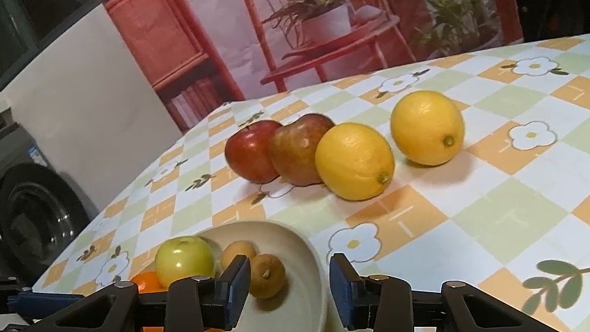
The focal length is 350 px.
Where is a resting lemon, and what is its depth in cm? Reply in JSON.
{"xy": [353, 155], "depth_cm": 24.0}
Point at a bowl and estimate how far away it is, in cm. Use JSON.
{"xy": [285, 325], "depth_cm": 19.6}
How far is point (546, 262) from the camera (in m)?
0.14
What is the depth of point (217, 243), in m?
0.28
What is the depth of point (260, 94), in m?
1.00
